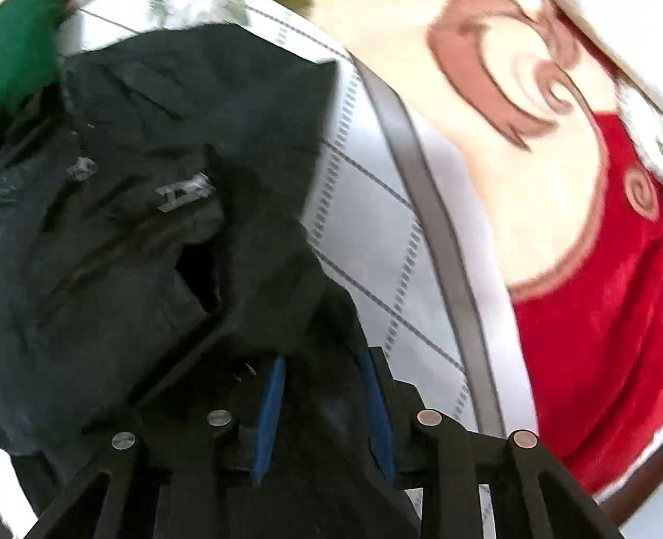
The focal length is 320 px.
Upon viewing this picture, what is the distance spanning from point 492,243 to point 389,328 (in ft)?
0.301

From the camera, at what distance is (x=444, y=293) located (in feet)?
0.664

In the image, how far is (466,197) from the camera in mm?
200

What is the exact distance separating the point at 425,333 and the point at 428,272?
0.128ft

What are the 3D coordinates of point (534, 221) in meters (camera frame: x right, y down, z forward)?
(0.148, -0.035, 0.203)

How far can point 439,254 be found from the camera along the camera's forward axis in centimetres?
20.1

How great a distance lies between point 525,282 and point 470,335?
0.058 meters

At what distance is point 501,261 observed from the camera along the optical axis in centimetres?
20.5

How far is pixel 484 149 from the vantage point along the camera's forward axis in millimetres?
198

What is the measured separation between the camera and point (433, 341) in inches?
8.00

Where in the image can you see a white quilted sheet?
(367, 242)

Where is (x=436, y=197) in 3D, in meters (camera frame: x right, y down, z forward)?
(0.067, -0.046, 0.198)

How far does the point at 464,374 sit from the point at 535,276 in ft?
0.289

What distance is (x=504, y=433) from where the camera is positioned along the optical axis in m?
0.209

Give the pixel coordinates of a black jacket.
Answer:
[142, 211]

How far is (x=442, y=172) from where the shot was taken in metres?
0.197
